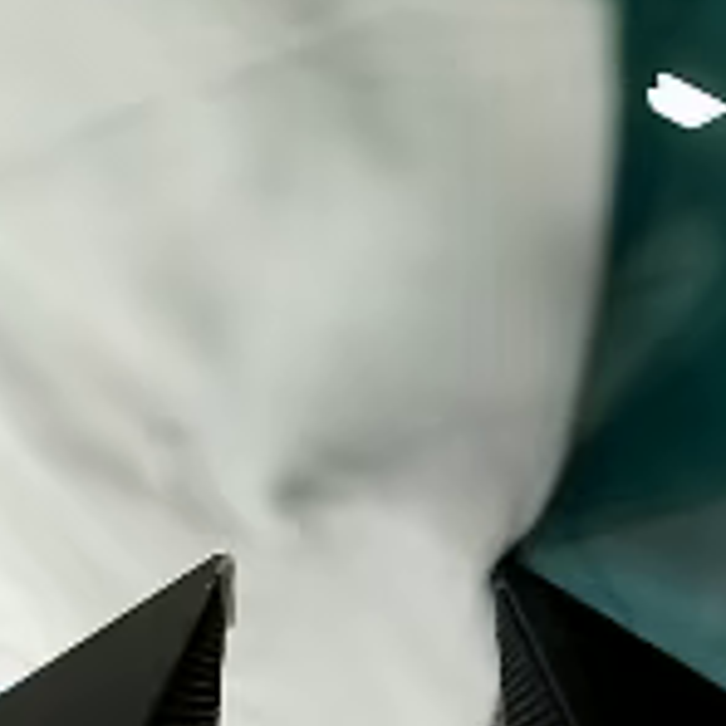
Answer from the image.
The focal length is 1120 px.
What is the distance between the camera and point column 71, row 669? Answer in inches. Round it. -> 5 in.
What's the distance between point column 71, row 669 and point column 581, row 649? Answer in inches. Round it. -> 2 in.
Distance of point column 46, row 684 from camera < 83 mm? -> No.
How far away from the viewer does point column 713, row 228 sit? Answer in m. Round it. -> 0.13 m.
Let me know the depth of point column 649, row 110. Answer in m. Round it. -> 0.12 m.
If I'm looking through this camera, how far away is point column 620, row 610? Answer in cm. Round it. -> 16 cm.
